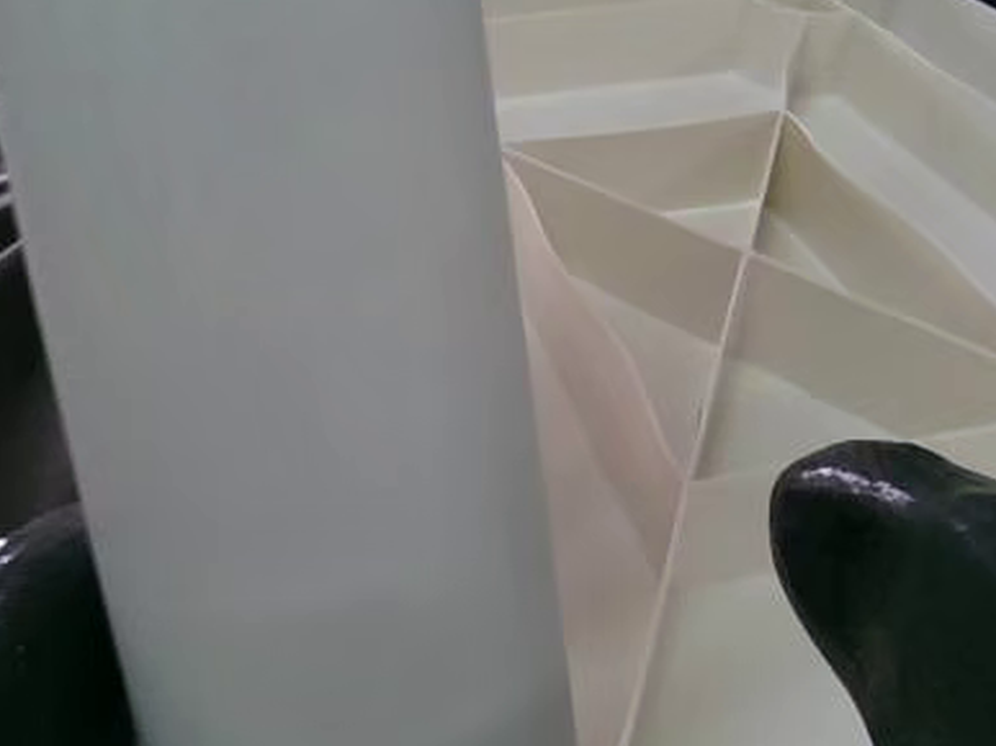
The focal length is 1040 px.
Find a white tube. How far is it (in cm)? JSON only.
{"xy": [230, 14], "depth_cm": 6.5}
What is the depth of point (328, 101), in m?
0.068
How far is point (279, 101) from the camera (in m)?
0.067
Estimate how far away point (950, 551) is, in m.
0.076
